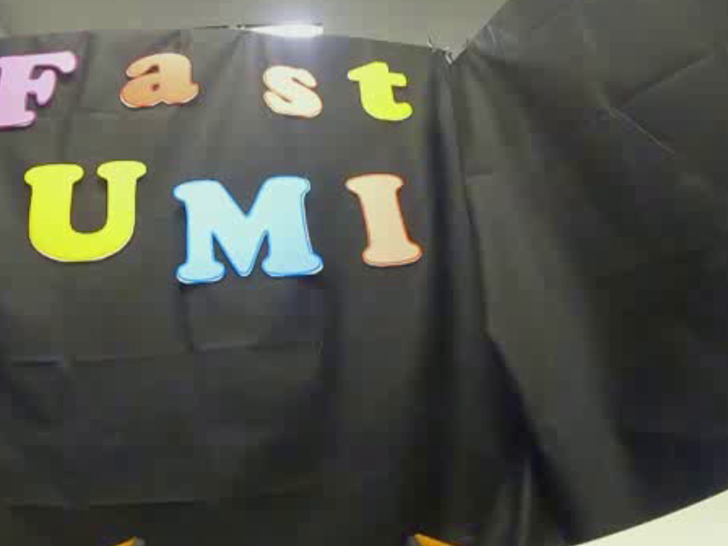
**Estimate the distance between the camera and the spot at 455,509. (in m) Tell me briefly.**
Approximately 1.22 meters.

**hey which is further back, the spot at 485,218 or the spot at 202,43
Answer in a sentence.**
The spot at 202,43 is further away.

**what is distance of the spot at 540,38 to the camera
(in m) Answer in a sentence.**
The spot at 540,38 sits about 1.31 meters away.

